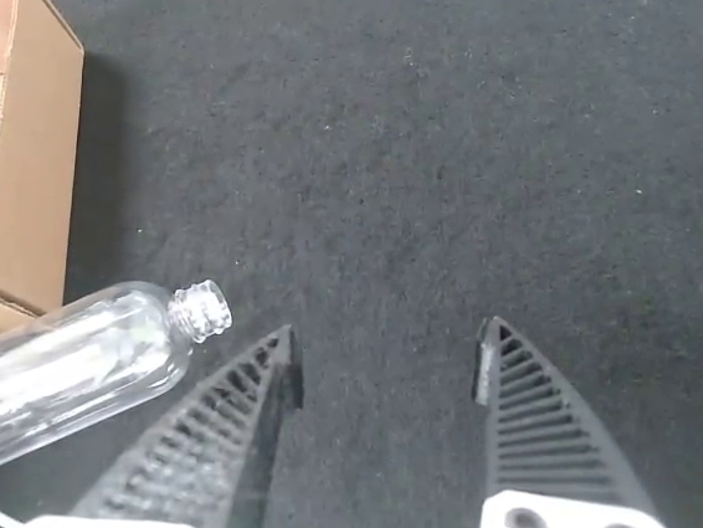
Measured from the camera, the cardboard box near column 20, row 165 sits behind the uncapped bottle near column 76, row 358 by 0.043 metres.
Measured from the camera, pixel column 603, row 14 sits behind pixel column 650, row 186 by 0.037 metres.
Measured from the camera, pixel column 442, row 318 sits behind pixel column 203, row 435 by 0.111 metres.
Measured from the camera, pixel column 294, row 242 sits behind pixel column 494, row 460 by 0.136 metres.
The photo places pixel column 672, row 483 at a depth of 0.174 metres.
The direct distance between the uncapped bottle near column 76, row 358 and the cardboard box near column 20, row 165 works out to 0.094 metres.
